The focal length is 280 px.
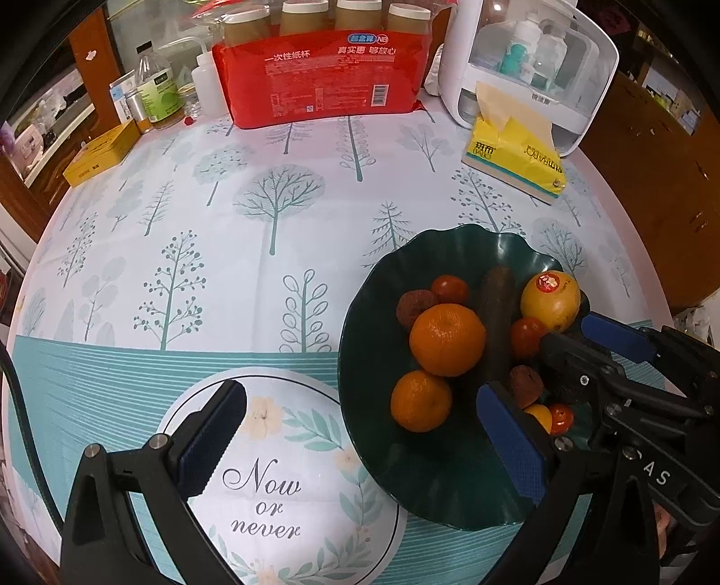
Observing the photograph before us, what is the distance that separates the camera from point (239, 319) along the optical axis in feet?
0.67

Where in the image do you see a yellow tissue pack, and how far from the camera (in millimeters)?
[516,162], 259 millimeters

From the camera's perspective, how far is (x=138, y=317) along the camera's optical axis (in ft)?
0.66

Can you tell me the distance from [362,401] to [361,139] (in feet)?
1.01

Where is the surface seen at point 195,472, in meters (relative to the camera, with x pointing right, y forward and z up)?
(-0.051, 0.064, -0.052)

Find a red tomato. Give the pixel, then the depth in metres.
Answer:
(526, 337), 0.170 metres

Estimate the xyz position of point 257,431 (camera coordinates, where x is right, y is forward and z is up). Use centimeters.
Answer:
(-7.1, 17.2, -8.9)

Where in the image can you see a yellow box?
[101, 153]

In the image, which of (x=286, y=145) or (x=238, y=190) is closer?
(x=238, y=190)

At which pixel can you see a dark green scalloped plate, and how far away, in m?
[387,270], 0.201 m

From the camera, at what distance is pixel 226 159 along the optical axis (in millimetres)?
291

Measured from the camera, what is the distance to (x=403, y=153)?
0.986ft

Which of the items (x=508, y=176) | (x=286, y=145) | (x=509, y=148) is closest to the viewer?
(x=509, y=148)

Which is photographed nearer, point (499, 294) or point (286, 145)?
point (499, 294)

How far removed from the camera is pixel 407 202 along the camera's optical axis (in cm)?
26.4

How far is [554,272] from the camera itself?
179mm

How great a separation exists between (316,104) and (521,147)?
273mm

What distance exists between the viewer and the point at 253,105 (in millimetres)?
280

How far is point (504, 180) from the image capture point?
28.9 centimetres

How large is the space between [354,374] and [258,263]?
12.9 cm

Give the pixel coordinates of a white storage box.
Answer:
(535, 63)

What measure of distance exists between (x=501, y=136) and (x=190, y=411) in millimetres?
417
